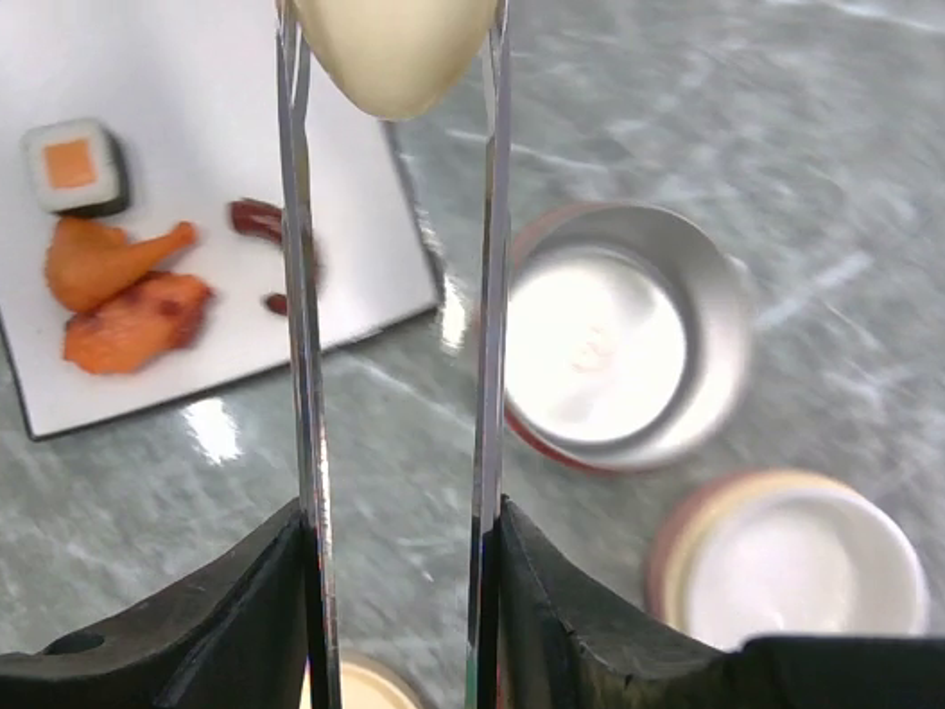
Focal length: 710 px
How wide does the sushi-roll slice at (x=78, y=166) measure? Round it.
Maybe 4cm.
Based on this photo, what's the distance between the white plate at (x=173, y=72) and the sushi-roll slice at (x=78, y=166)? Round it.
About 7cm, straight-line.
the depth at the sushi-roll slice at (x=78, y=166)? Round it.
Maybe 33cm.
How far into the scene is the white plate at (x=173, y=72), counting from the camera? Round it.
35cm.
